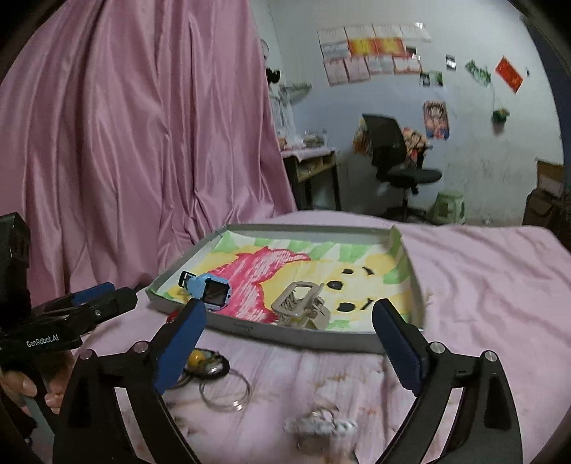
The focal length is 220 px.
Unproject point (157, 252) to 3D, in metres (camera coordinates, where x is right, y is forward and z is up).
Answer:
(-0.324, 0.482, -0.030)

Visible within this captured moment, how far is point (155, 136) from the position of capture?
20.45 inches

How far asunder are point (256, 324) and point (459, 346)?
0.223 metres

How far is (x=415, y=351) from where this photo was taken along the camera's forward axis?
6.2 cm

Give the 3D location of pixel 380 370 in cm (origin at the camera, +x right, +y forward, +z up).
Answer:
(8.5, 16.2, -11.8)

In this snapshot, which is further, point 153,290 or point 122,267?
point 122,267

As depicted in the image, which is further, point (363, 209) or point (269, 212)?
point (363, 209)

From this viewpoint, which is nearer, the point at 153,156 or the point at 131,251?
the point at 131,251

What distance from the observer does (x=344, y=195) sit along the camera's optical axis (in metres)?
2.081

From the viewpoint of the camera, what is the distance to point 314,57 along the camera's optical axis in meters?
1.588

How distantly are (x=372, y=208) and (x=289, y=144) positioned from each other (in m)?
1.040

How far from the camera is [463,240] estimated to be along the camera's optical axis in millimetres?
355

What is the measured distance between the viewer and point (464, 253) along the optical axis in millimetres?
312

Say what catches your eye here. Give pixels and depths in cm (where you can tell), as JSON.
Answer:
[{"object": "desk", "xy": [311, 167]}, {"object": "blue watch", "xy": [207, 291], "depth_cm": 24.3}, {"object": "pale trinket", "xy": [321, 427], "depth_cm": 12.3}, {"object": "shallow grey box", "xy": [293, 336], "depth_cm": 19.5}, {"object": "yellow bead", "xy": [200, 359], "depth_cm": 16.9}]

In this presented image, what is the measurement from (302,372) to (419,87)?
7.353 feet

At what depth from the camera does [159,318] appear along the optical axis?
247 mm

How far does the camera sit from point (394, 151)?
140.2 cm

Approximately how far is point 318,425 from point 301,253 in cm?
28.0
